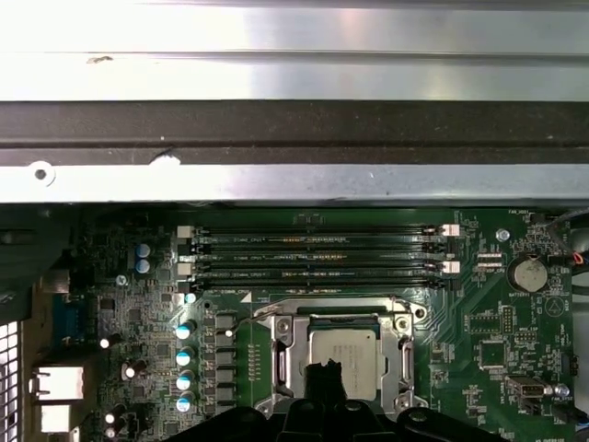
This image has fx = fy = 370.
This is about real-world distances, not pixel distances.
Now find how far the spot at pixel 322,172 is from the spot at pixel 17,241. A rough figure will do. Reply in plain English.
Roughly 5 inches.
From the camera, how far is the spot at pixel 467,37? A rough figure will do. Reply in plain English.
I'd estimate 10 inches.
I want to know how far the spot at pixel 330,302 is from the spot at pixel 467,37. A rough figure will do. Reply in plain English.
About 8 inches.
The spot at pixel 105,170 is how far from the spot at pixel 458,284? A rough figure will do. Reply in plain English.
Looks like 8 inches.
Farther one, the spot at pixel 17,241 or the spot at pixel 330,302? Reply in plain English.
The spot at pixel 330,302, it's more distant.
